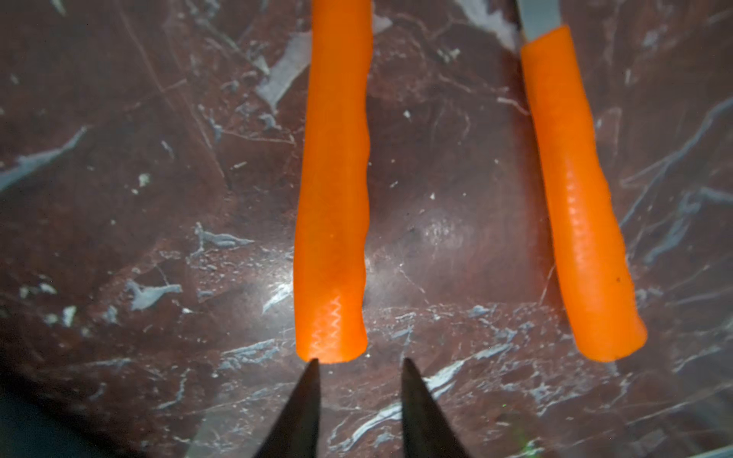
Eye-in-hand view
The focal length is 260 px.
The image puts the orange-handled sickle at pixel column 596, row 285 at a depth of 111 mm.
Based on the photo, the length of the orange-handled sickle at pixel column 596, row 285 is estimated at 141 mm.
